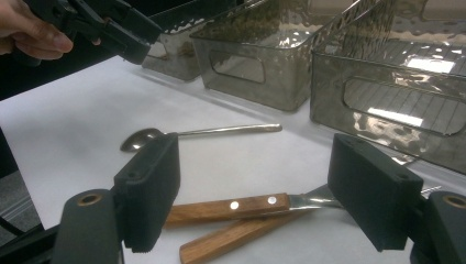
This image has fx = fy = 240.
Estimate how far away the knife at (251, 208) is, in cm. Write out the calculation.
Actual size ≈ 1.3 cm
Opposite edges: (250, 197), (252, 217)
Size in the image = √((252 − 250)² + (217 − 197)²) = 20 px
Distance from the camera = focal length × actual size / size in the image = 240 × 1.3 / 20 = 15.6 cm
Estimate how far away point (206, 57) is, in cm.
31.1
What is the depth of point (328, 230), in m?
0.165
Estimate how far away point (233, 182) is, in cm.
21.1
